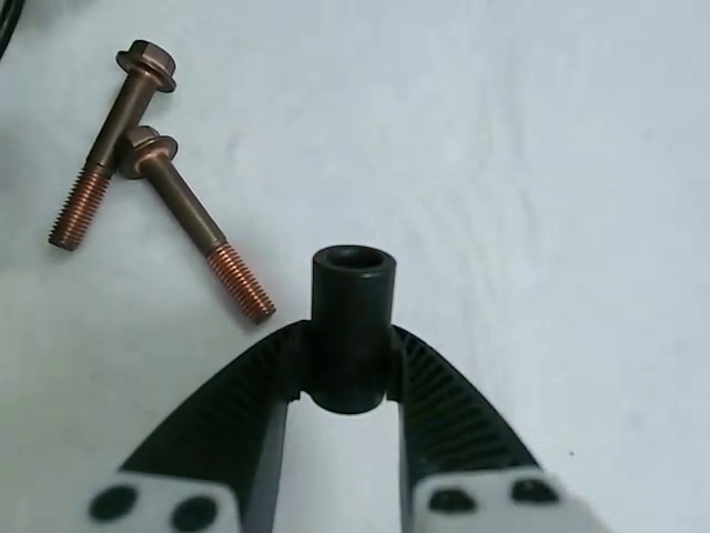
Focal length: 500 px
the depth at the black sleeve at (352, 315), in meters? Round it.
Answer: Seen from the camera, the black sleeve at (352, 315) lies at a depth of 0.12 m.
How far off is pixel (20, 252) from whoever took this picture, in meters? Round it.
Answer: The range from the camera to pixel (20, 252) is 0.17 m.
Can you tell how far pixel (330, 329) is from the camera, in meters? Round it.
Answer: The distance from the camera to pixel (330, 329) is 0.12 m.
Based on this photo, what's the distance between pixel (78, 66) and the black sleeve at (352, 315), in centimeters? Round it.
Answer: The direct distance between pixel (78, 66) and the black sleeve at (352, 315) works out to 15 cm.
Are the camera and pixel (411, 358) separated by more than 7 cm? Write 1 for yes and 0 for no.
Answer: 1
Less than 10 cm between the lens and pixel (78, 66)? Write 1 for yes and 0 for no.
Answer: 0
